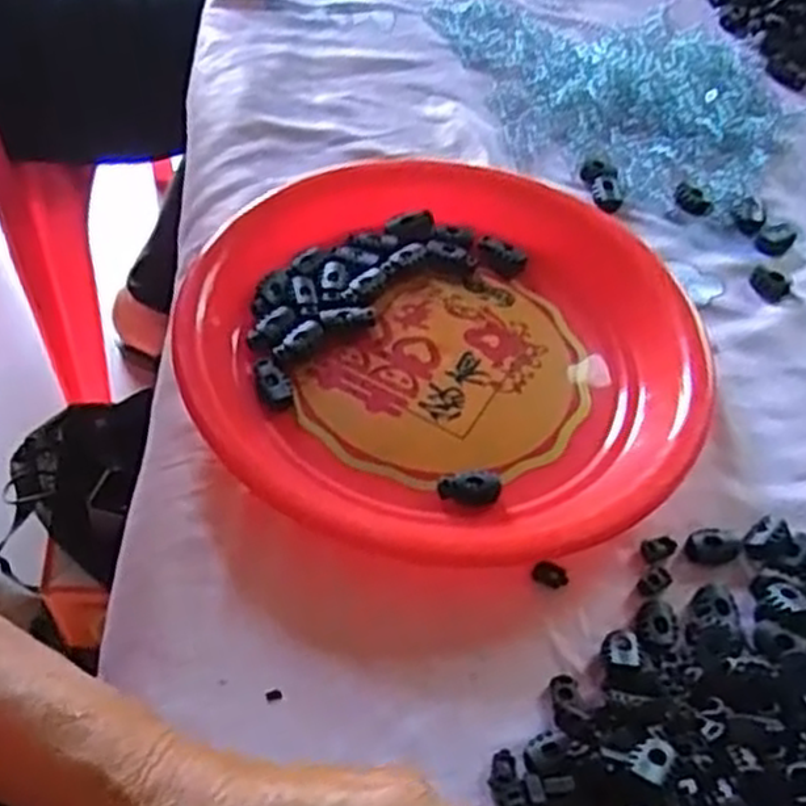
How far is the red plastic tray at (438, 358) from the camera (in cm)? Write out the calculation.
Edge pixels: (172, 361), (714, 361)
Physical size: about 27.9 cm
Size in the image = 714 - 172 = 542 px
Focal length: about 940 px
Distance from the camera = focal length * physical size / size in the image = 940 * 27.9 / 542 = 48.4 cm
